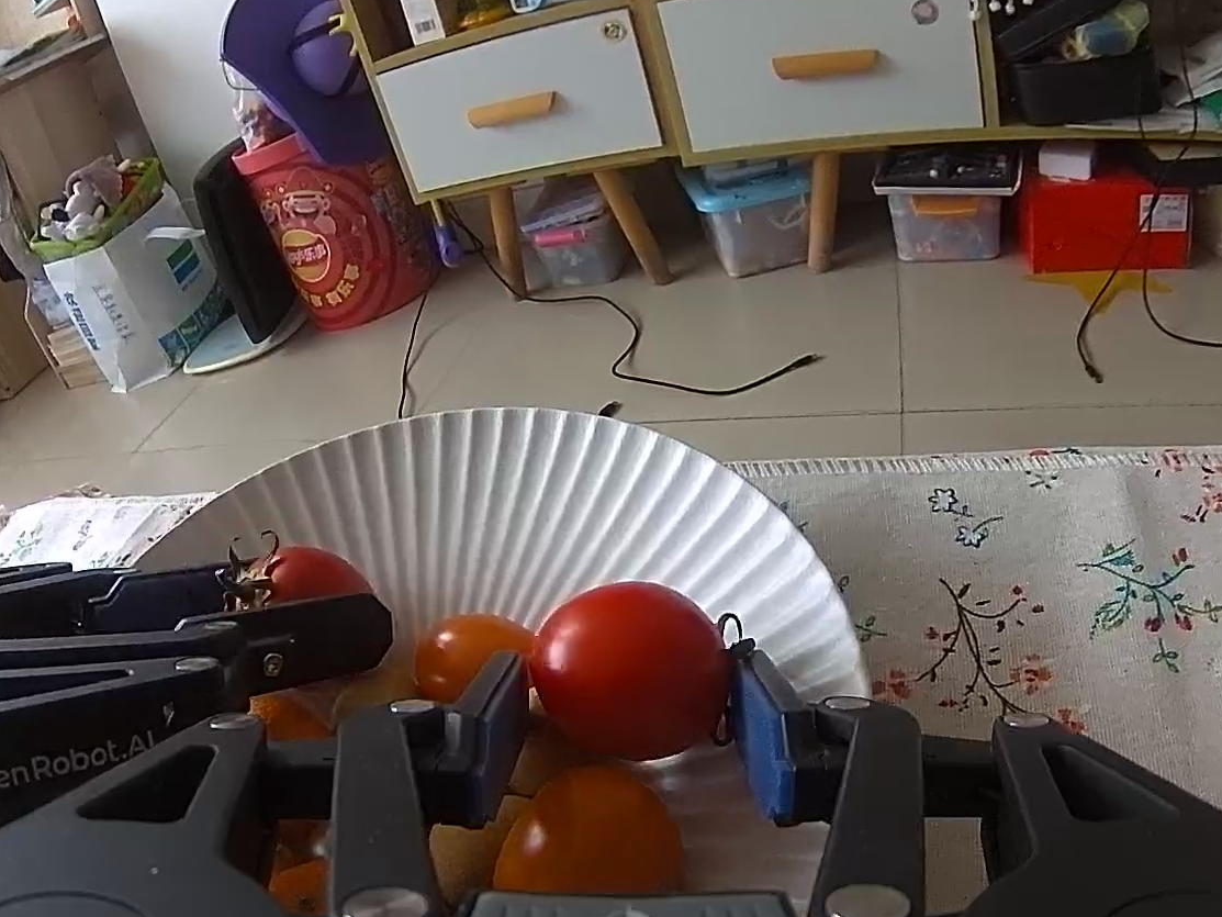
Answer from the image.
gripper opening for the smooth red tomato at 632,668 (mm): 32
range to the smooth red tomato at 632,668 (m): 0.127
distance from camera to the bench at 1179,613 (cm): 17.2
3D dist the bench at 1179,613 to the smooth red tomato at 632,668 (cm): 14.7
